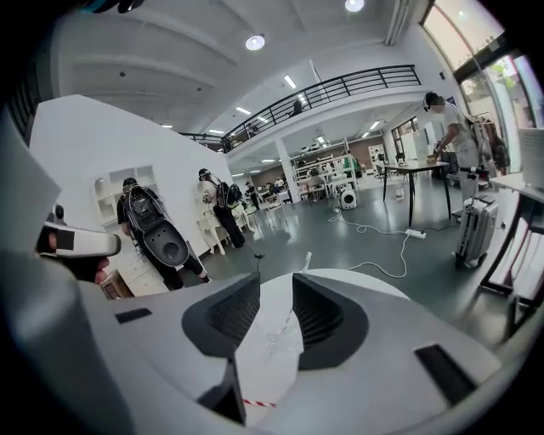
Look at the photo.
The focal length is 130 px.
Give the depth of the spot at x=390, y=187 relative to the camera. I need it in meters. 2.964
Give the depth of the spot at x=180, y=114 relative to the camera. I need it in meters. 4.789
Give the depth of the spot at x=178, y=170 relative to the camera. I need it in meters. 2.079
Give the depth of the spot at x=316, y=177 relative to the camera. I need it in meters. 3.620
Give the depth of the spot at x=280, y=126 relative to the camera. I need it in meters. 3.875
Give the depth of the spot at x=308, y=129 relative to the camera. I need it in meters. 3.984
